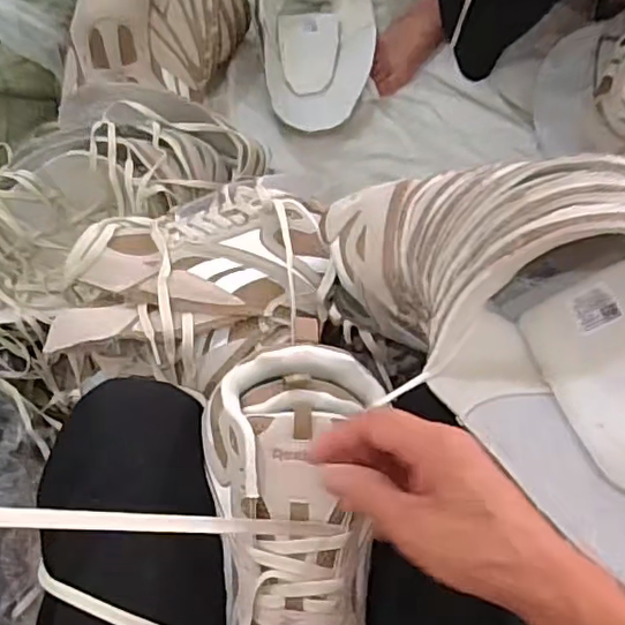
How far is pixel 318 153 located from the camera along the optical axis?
99.4 cm

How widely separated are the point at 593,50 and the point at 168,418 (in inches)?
33.45

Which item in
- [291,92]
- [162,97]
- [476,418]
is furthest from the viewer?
[291,92]

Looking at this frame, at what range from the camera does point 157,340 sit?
0.50 metres

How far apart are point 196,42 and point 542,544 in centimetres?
84.1

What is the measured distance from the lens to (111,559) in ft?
1.22

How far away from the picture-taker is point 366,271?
0.53 meters

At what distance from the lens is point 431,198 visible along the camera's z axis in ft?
1.73

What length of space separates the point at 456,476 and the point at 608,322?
0.593 feet

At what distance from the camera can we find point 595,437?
0.41 metres

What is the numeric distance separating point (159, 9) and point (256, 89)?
0.19 m

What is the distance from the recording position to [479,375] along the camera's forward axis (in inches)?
16.81

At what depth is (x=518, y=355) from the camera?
1.458ft

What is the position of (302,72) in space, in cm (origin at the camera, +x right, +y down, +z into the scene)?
(-1.9, -35.6, 103.6)

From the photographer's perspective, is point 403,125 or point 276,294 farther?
point 403,125

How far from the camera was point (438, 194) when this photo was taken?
1.722 ft

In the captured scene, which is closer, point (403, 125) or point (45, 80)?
point (45, 80)

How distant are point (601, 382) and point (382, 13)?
85.8 centimetres

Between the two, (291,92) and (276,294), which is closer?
(276,294)

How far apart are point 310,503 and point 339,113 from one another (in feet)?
2.41

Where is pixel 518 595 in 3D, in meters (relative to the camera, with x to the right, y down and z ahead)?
(0.085, 0.118, 0.277)

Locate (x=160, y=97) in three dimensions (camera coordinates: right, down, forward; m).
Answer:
(-0.172, -0.240, 0.757)

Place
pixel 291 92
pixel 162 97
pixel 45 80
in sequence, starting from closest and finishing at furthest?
pixel 162 97
pixel 45 80
pixel 291 92
